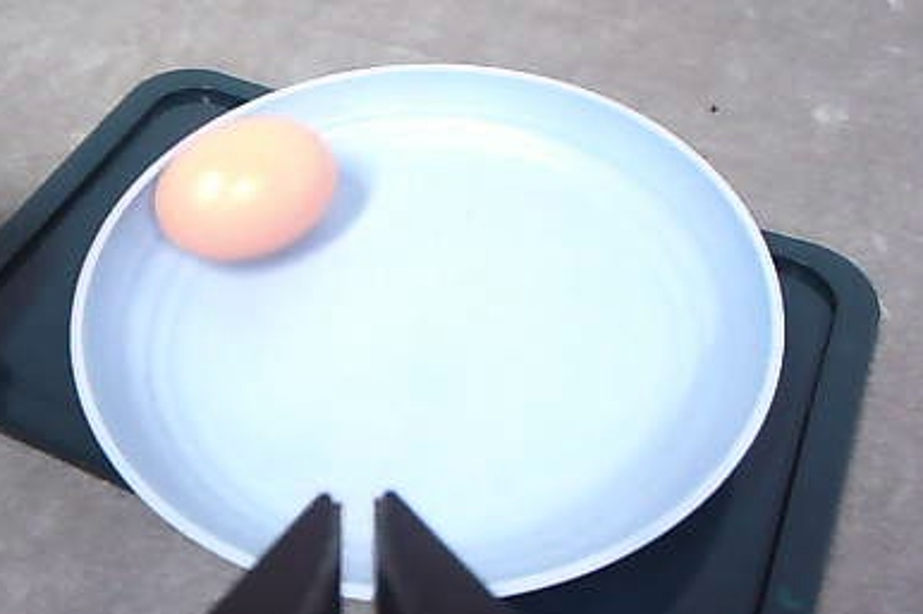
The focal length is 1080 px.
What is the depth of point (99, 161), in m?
0.378
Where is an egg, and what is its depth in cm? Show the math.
Pixel: (245, 187)
Endpoints: (154, 208), (339, 171)
Size in the image = sqrt((339 - 154)^2 + (208 - 171)^2) = 189 px
Real size: about 5.9 cm
Depth = focal length * real size / size in the image = 1080 * 5.9 / 189 = 33.7 cm
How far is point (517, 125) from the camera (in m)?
0.365
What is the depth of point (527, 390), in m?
0.310
